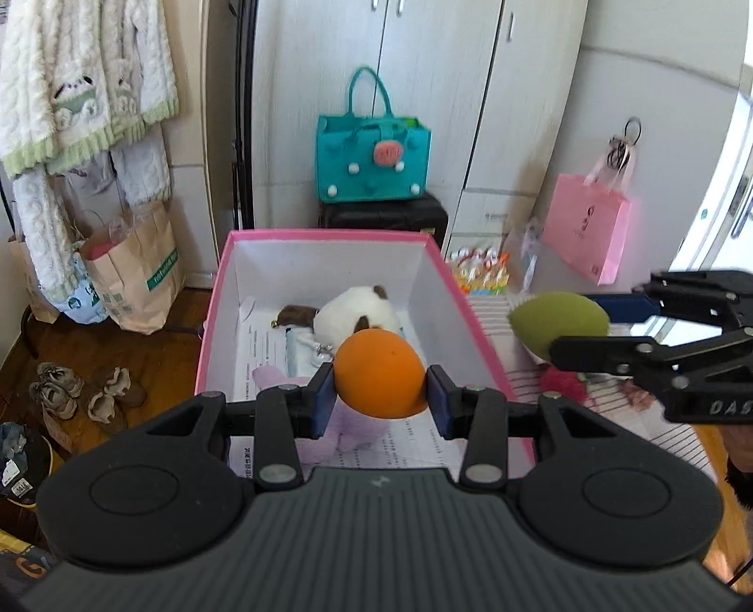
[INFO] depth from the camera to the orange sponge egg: 5 inches
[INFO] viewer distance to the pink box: 13 inches
